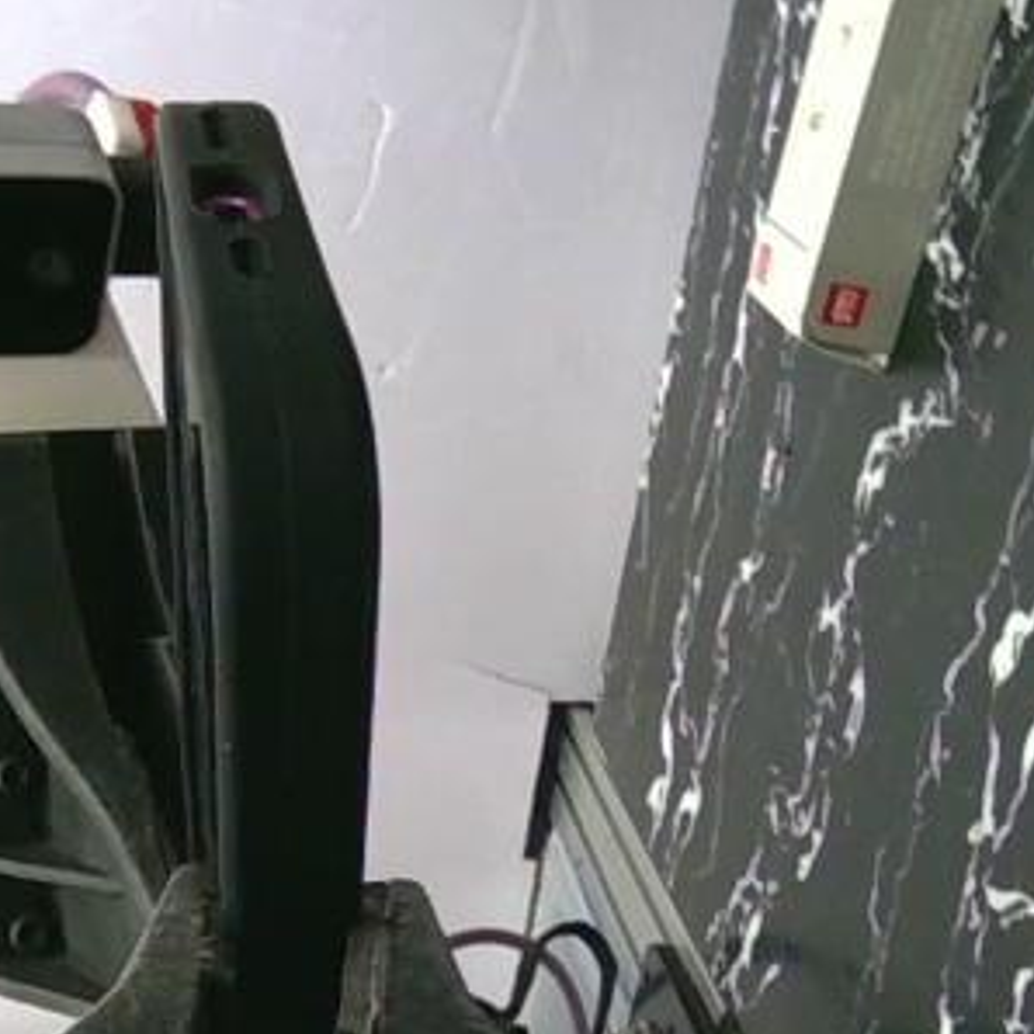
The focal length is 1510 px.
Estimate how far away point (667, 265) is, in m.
0.722
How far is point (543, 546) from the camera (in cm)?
77.9
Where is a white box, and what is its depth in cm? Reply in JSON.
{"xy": [910, 12], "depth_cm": 41.2}
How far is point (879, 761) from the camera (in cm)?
45.4
